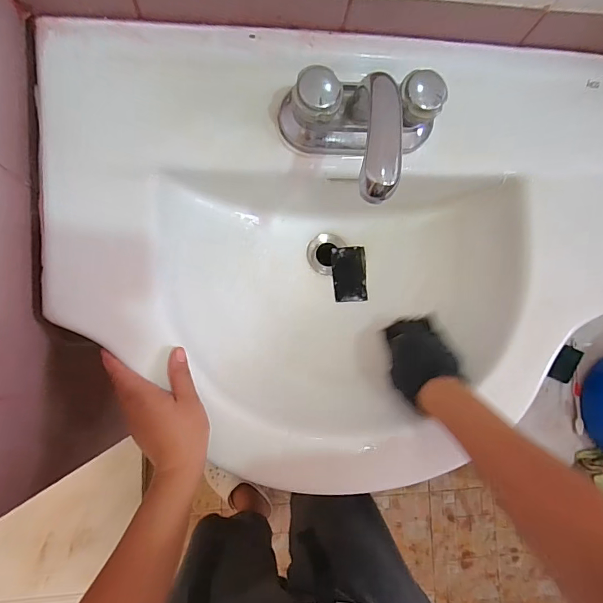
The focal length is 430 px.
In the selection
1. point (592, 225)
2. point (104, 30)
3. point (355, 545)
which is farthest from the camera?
point (355, 545)

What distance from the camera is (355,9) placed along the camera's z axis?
427 mm

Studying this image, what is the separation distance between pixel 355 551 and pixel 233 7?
65.6cm

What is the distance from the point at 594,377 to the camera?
77.6 cm

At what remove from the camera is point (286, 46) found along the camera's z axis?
45.0 cm

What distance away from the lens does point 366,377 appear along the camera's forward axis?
543mm

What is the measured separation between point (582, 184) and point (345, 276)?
1.020ft

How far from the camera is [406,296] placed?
58.7cm

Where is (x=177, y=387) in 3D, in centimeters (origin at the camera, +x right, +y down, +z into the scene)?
(-12.1, 8.4, 41.8)

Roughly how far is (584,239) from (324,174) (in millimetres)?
323

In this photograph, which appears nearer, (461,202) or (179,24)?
(179,24)

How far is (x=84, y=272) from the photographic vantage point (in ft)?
1.420

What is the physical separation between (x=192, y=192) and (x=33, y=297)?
7.66 inches

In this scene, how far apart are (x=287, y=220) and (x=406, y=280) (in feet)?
0.610

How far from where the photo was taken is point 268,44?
449 mm

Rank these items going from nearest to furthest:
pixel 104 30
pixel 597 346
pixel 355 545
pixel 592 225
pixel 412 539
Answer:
pixel 104 30 < pixel 592 225 < pixel 355 545 < pixel 597 346 < pixel 412 539

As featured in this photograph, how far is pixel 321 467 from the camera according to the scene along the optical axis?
470 mm

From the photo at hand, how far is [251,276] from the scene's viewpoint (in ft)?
1.842

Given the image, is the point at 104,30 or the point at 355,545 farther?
the point at 355,545

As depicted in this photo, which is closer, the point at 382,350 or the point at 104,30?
the point at 104,30

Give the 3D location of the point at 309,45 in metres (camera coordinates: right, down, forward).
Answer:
(0.009, -0.263, 0.448)

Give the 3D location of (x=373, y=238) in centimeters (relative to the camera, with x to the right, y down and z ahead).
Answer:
(10.3, -9.0, 61.0)

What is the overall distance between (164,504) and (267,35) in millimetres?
460
